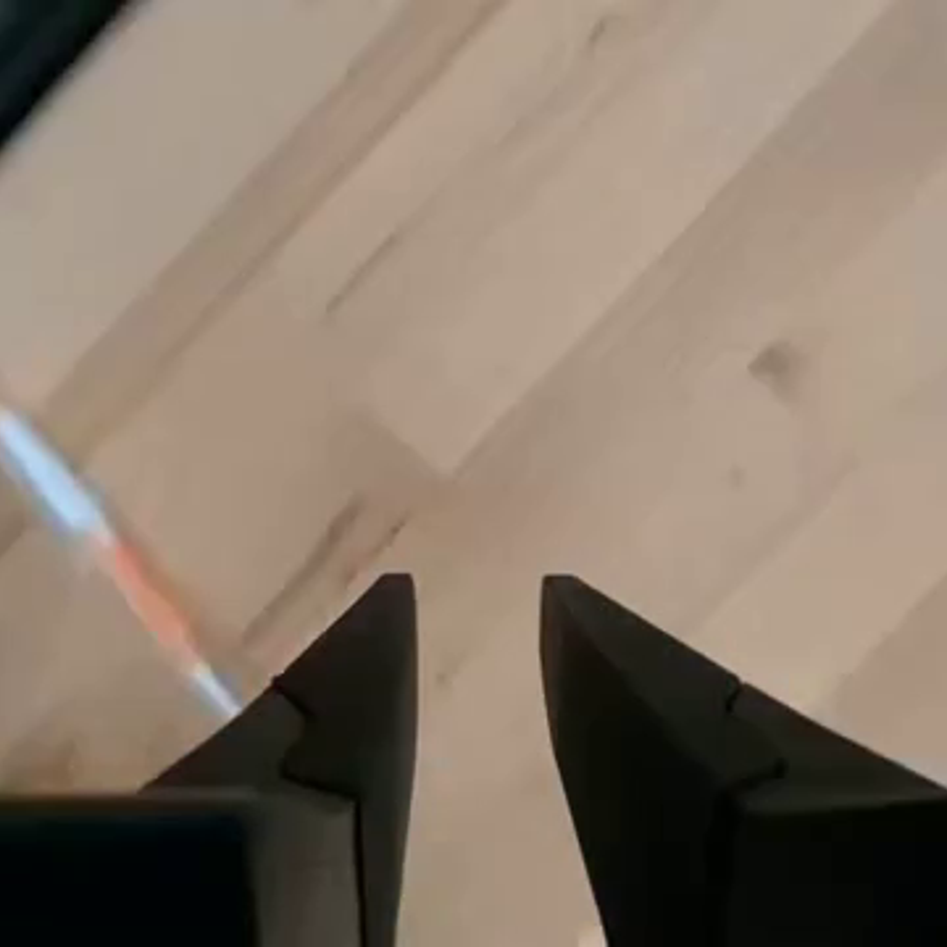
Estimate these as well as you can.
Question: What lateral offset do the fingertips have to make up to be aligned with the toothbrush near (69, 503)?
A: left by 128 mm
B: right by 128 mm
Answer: A: left by 128 mm

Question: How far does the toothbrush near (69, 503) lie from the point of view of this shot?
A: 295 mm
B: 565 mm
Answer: A: 295 mm

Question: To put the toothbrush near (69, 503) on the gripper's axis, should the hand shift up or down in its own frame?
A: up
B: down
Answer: B: down

